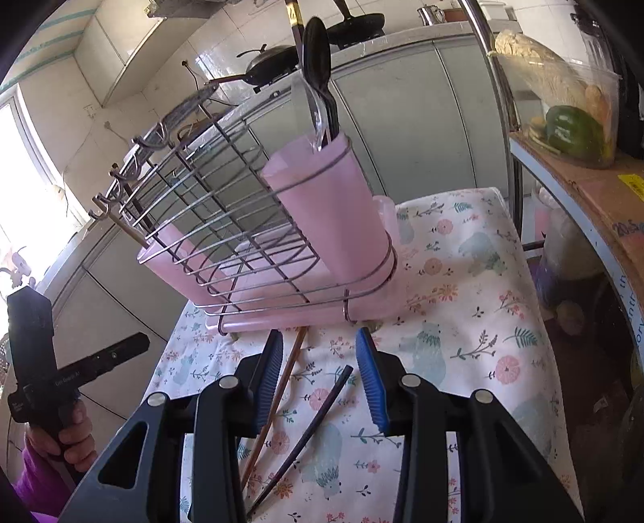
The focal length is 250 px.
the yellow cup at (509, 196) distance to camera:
yellow cup not found
farther-by point (241, 77) vs the black spoon at (318, 60):
27.7 inches
direct distance point (357, 187)–the floral-print tablecloth at (462, 314):
5.5 inches
